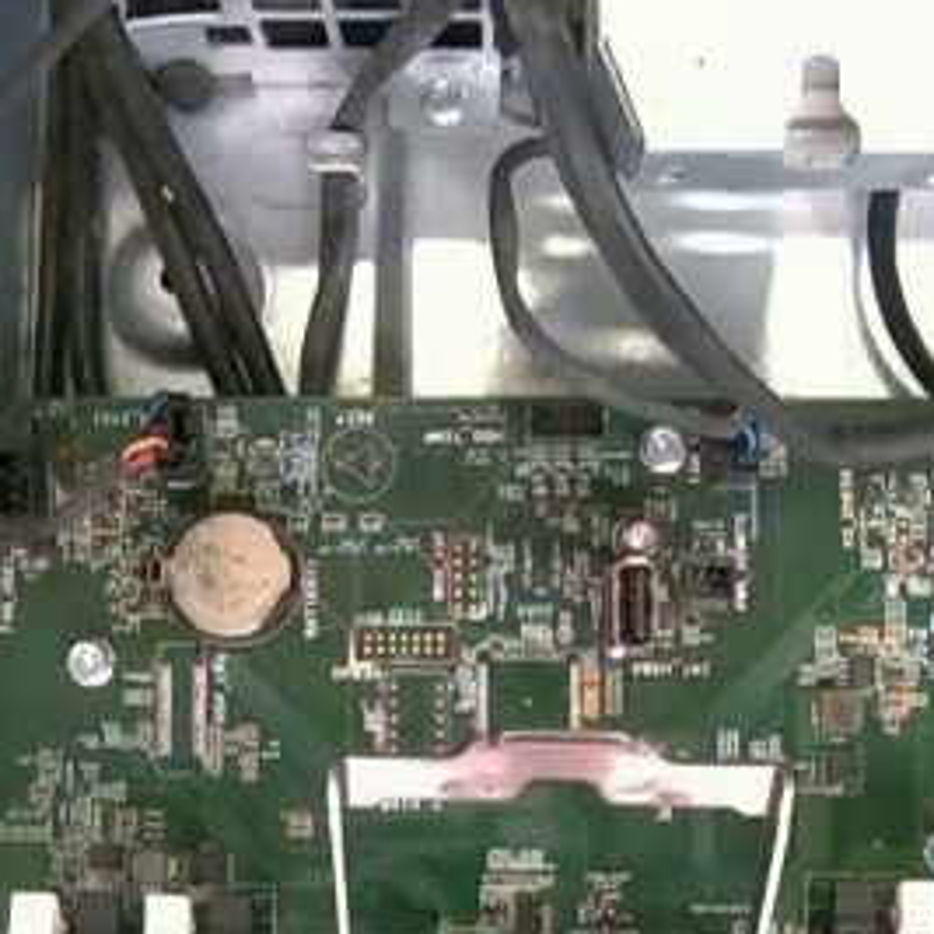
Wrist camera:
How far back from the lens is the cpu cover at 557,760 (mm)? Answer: The cpu cover at 557,760 sits about 225 millimetres away.
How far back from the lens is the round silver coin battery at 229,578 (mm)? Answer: The round silver coin battery at 229,578 sits about 224 millimetres away.
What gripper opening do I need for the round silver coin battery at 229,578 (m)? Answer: Something like 0.022 metres.
